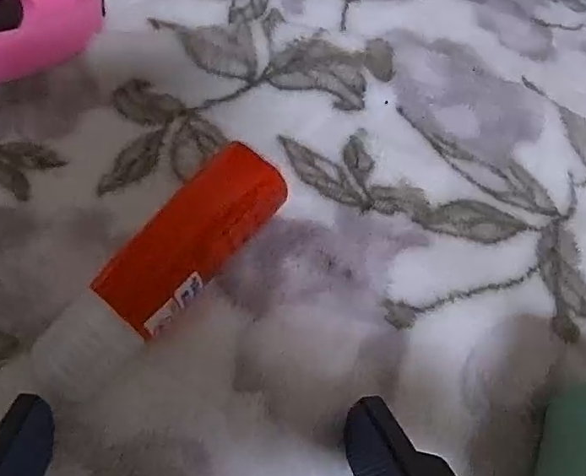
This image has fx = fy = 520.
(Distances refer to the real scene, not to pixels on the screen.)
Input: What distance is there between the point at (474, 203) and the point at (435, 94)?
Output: 0.041 metres
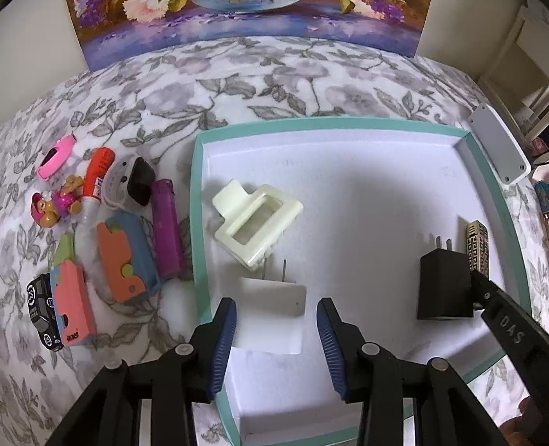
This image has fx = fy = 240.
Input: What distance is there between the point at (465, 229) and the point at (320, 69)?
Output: 0.245 metres
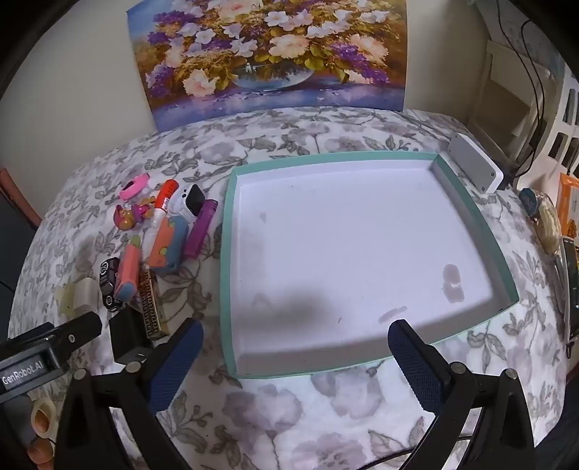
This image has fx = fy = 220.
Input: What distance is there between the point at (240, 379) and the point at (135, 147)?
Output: 0.582 metres
